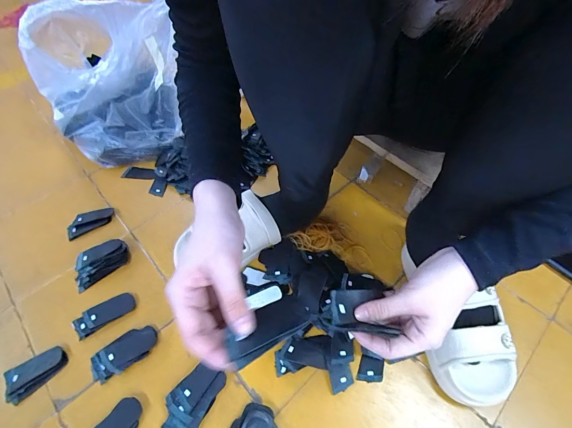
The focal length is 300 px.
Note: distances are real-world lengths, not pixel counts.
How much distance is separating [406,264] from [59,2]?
75.0 cm

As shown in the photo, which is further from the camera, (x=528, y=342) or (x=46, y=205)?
(x=46, y=205)

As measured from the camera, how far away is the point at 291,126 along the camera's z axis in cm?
33.7

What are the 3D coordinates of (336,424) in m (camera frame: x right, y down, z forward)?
(0.064, 0.270, 0.384)

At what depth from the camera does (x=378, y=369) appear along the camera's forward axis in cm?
42.0

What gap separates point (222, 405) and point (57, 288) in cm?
33.6

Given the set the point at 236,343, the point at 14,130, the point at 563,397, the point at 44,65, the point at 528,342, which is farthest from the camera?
the point at 14,130

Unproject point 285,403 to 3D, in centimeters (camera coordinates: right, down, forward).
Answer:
(0.0, 25.2, 39.7)

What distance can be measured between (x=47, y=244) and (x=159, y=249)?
0.211m

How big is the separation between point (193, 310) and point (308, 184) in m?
0.218

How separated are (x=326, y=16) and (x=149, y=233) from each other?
1.493 feet

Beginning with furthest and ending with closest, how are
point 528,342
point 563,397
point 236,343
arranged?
point 528,342, point 563,397, point 236,343

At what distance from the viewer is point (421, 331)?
0.275 meters

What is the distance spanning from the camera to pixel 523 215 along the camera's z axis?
0.264 meters

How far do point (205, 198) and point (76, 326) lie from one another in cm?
34.9

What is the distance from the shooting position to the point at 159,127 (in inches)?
25.82

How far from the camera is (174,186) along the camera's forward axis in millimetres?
611

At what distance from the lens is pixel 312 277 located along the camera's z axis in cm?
47.3

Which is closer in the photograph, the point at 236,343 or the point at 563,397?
the point at 236,343

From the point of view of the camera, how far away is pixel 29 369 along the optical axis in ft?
1.379

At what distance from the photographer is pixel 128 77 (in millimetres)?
599

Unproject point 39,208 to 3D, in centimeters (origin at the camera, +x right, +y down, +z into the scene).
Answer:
(-48.9, -1.2, 59.5)

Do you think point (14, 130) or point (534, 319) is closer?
point (534, 319)
